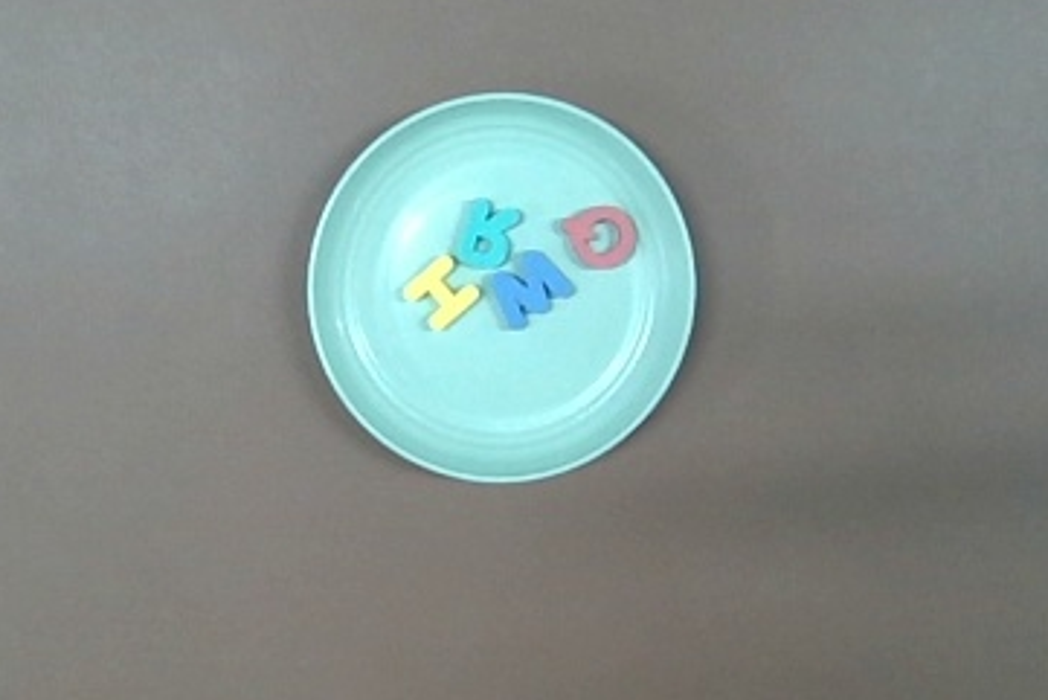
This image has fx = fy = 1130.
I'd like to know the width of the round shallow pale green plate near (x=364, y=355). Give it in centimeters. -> 19.9 centimeters
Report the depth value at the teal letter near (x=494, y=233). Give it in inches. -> 23.1 inches
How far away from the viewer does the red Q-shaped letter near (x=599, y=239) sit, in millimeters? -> 591 millimeters
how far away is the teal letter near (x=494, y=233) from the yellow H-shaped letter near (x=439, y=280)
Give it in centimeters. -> 3.8 centimeters
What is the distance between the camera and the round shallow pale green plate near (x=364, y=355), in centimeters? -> 60.1 centimeters
